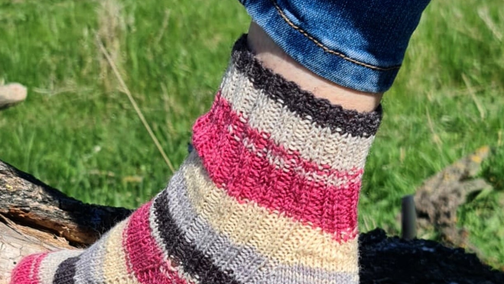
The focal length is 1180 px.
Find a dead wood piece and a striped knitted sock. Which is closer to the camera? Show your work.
Dead wood piece: pixel (450, 195), depth: about 121.8 cm
Striped knitted sock: pixel (233, 232), depth: about 71.5 cm
Compare the depths: 71.5 < 121.8
Closer: striped knitted sock
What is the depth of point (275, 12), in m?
0.662
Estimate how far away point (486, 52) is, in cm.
158.3
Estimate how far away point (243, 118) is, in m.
0.695
